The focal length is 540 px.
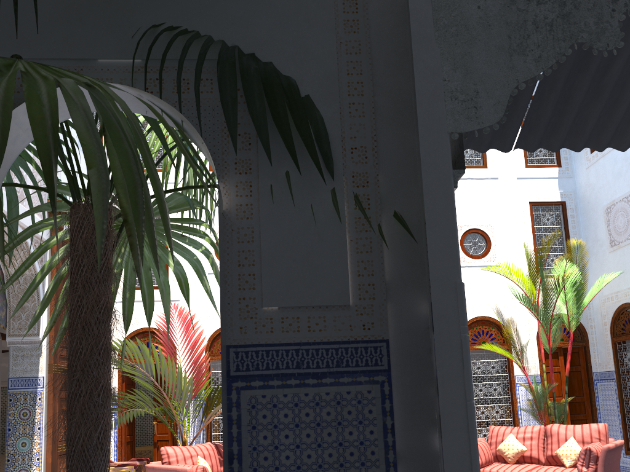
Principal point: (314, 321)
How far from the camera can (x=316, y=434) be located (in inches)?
60.0

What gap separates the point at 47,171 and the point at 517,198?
650 cm

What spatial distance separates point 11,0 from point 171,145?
175 centimetres

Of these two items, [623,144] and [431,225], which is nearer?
[431,225]

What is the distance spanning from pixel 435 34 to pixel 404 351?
0.86m

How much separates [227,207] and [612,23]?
1172mm

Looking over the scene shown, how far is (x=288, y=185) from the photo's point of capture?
1.59m

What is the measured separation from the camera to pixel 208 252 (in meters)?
2.86

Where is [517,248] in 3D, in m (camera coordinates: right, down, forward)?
(2.47, -0.88, 6.57)

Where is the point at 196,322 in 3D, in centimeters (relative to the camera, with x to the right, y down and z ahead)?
(-121, 2, 552)

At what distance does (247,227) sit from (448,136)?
0.62 metres

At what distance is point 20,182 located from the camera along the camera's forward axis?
99.2 inches

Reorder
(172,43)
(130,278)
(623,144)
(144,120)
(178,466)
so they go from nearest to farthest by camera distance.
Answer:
1. (172,43)
2. (623,144)
3. (130,278)
4. (144,120)
5. (178,466)

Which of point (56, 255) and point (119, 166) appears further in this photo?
point (56, 255)

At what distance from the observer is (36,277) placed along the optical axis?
2.59 meters

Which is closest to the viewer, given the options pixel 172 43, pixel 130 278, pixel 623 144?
pixel 172 43

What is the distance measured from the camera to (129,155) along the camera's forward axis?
120 cm

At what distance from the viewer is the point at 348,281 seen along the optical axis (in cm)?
159

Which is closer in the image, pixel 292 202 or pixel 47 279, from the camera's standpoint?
pixel 292 202

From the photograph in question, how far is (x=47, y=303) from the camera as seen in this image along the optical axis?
2.67 metres

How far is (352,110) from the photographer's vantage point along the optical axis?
66.0 inches

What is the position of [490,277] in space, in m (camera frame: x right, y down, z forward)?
(2.12, -0.53, 6.49)

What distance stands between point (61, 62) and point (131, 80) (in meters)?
0.22
